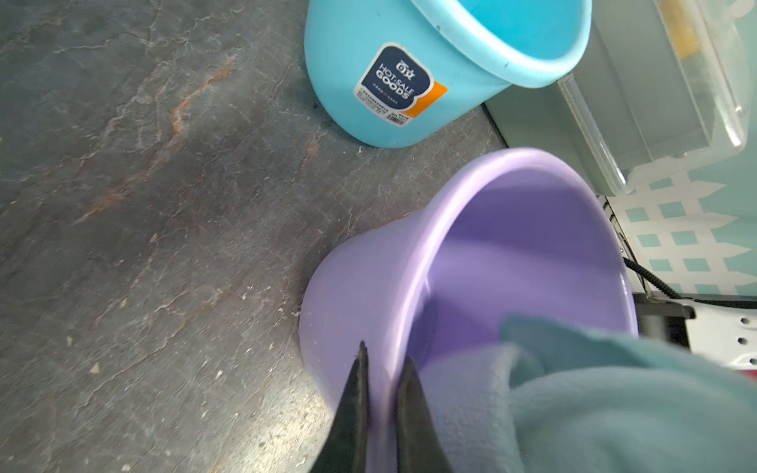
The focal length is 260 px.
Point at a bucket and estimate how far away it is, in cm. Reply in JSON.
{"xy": [406, 63], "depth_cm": 17.6}
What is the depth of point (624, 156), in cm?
33.4
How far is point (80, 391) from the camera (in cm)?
17.8
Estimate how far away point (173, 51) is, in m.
0.232
